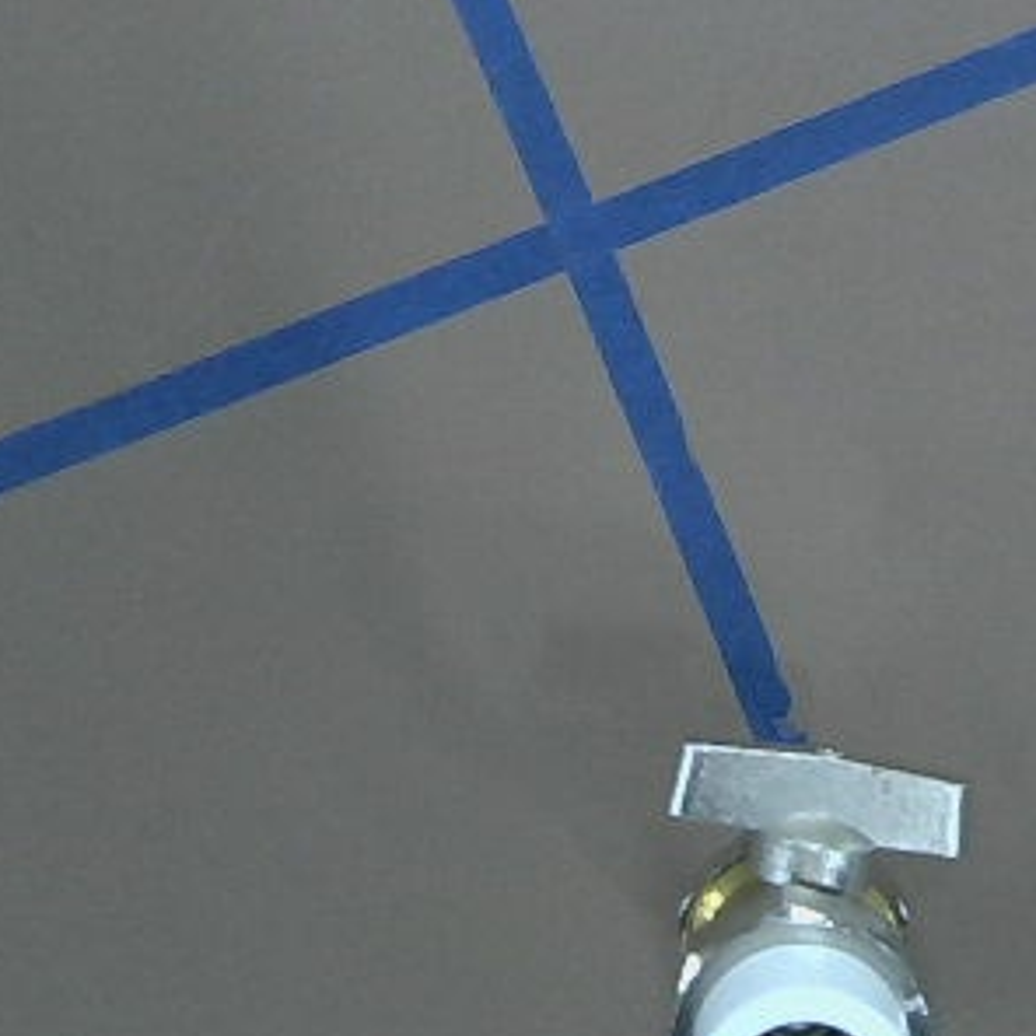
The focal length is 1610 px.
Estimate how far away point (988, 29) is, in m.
0.310
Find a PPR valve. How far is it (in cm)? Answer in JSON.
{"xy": [803, 1016], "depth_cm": 23.2}
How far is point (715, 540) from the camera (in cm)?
31.4
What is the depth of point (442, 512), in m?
0.313
